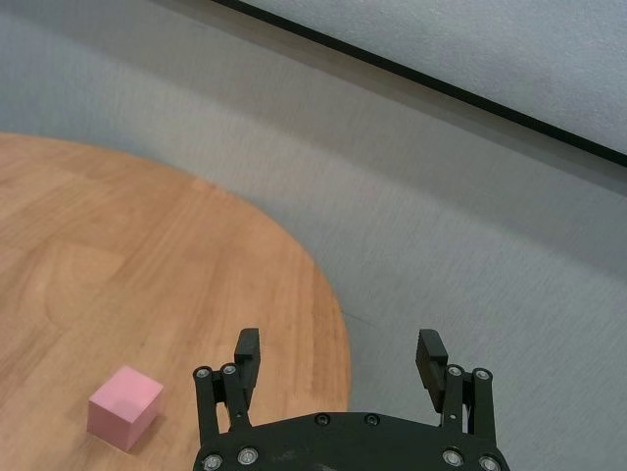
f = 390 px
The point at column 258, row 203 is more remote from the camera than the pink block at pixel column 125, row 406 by 36 cm.
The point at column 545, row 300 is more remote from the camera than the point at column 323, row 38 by 8 cm.
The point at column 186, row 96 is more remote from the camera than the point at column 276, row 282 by 12 cm.
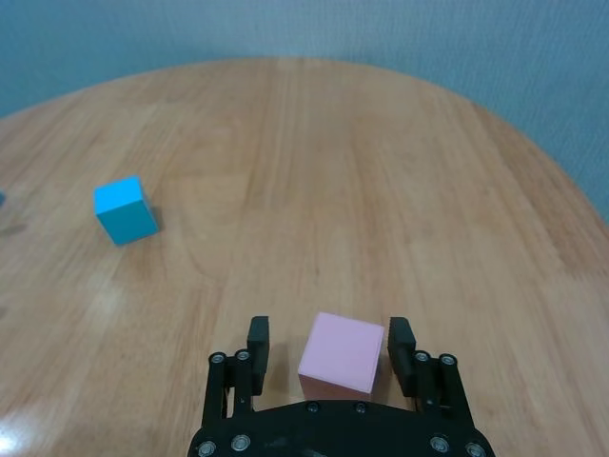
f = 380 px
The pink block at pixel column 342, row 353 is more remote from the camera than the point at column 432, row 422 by 5 cm.
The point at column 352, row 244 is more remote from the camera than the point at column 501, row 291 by 4 cm.
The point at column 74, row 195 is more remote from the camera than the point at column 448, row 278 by 9 cm.
